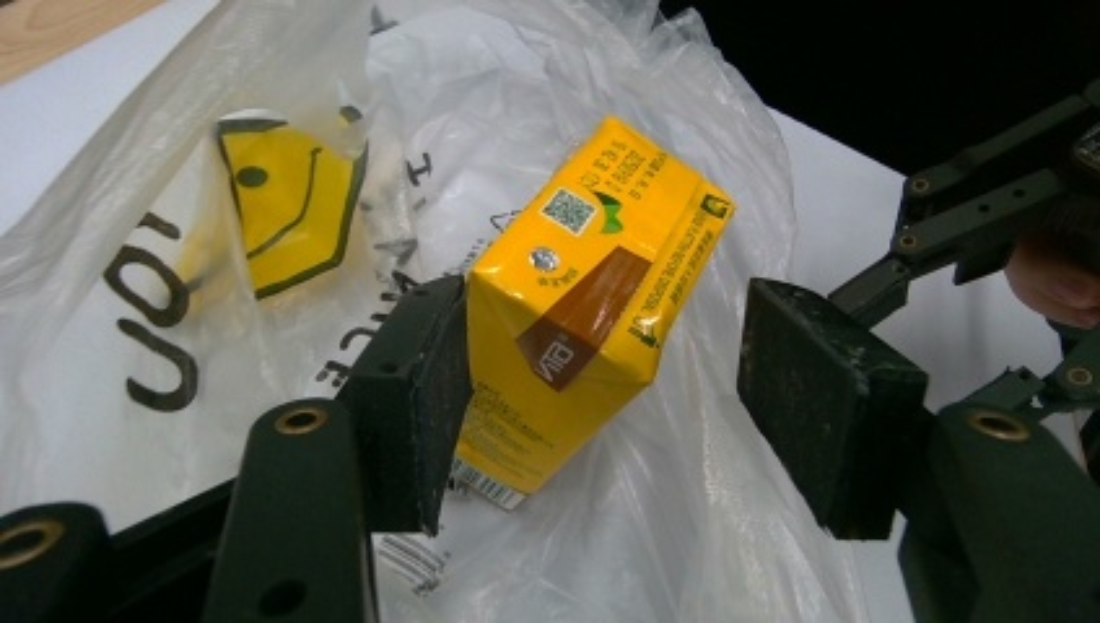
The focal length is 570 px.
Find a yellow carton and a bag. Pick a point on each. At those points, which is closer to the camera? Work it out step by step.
Yellow carton: pixel (585, 273), depth ≈ 10.9 cm
Bag: pixel (665, 533), depth ≈ 19.6 cm
Compare the depths: 10.9 < 19.6
Answer: yellow carton
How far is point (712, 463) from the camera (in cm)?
21.1
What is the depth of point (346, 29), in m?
0.16
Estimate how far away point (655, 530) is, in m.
0.20
